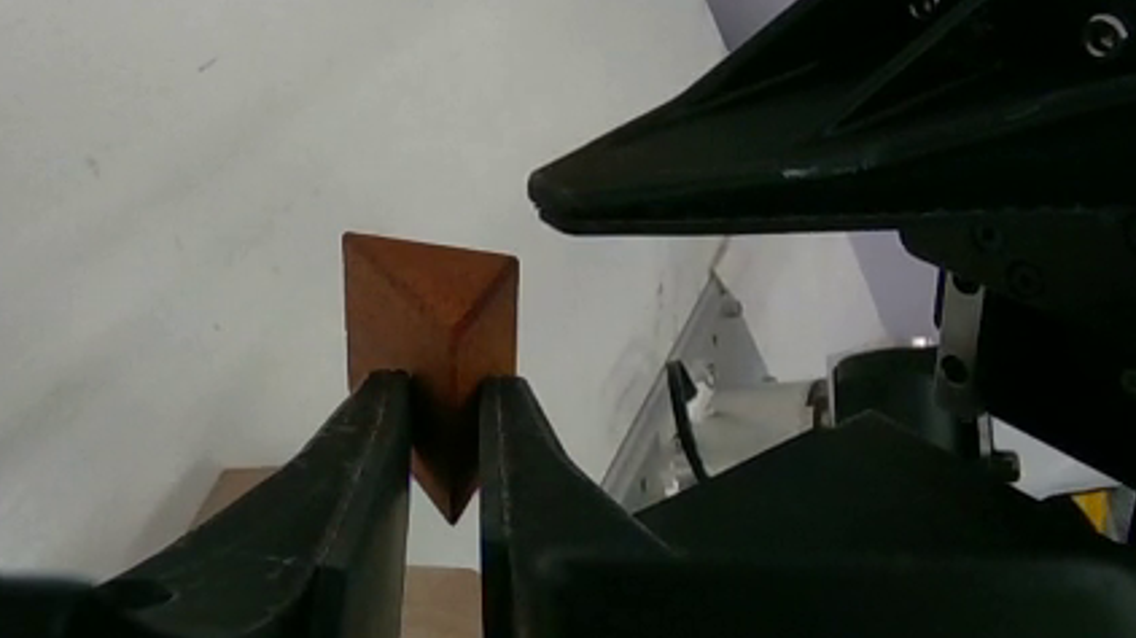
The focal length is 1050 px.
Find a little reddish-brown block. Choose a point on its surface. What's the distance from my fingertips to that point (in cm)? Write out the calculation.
Where the fingertips would meet: pixel (435, 448), depth ≈ 14.8 cm
Little reddish-brown block: pixel (432, 313), depth ≈ 14.3 cm
Forward = object depth − fingertip depth = 14.3 − 14.8 = -0.5 cm
Right of the fingertips ≈ 0.0 cm
Down from the fingertips ≈ -1.9 cm
Distance = √(forward² + right² + down²) = √((-0.5)² + 0.0² + (-1.9)²) = 2.0 cm
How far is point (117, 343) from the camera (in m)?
0.35
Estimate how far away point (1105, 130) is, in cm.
14.1
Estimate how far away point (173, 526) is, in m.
0.35
